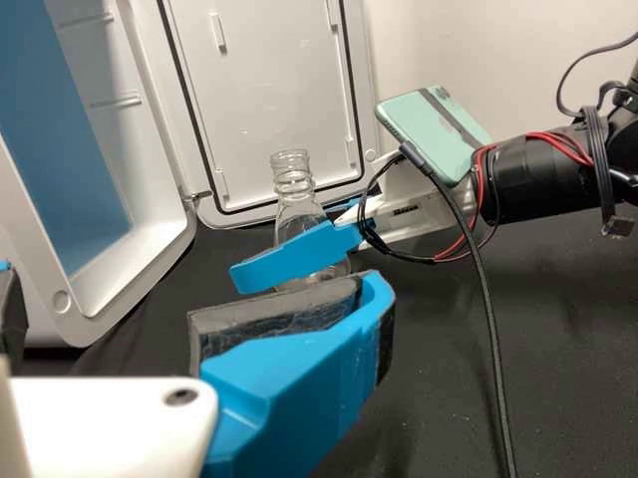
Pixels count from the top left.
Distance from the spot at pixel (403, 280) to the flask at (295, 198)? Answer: About 12.8 cm, straight-line.
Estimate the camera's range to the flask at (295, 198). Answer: Roughly 40.0 cm from the viewpoint.
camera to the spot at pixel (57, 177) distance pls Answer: Somewhere near 48.2 cm.
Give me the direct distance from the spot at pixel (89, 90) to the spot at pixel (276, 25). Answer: About 23.2 cm.
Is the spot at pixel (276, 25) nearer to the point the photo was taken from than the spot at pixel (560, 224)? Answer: no
